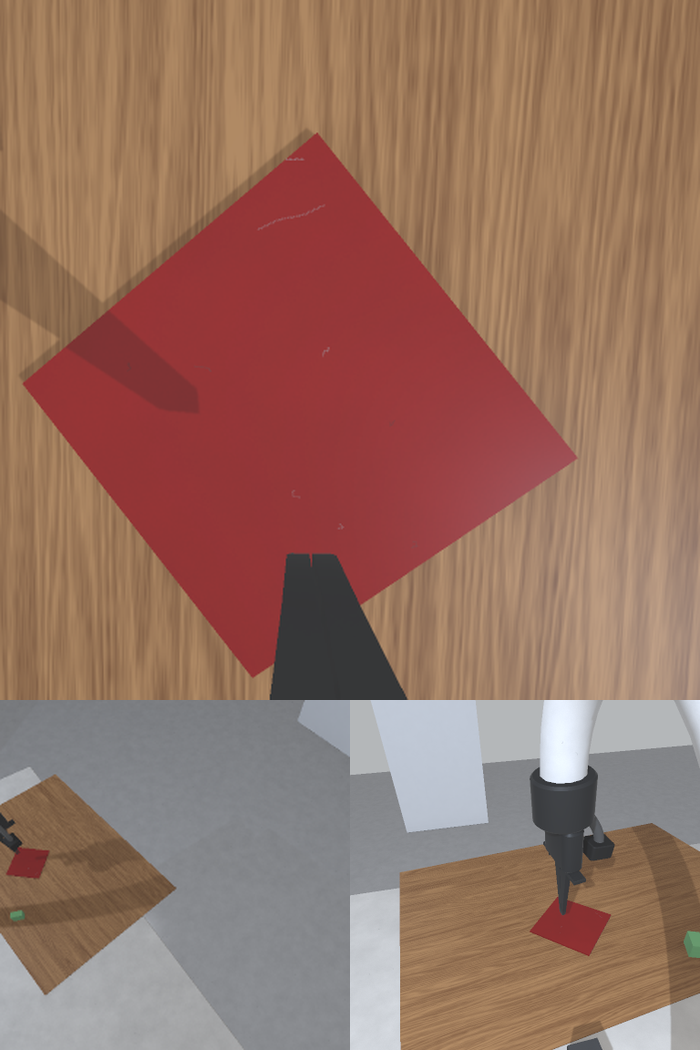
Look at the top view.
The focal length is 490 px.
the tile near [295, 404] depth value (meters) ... 0.127
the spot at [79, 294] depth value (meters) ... 0.122
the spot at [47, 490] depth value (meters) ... 0.125
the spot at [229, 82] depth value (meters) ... 0.122
